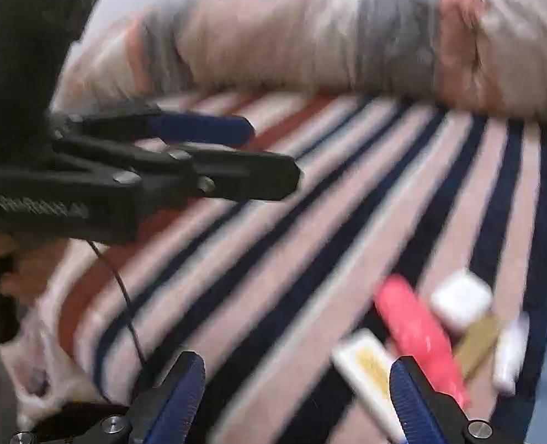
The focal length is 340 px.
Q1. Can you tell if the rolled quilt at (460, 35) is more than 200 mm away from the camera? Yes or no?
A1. Yes

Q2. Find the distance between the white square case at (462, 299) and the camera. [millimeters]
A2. About 237 mm

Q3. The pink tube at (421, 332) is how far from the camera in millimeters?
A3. About 205 mm

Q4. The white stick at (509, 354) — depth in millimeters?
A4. About 187 mm

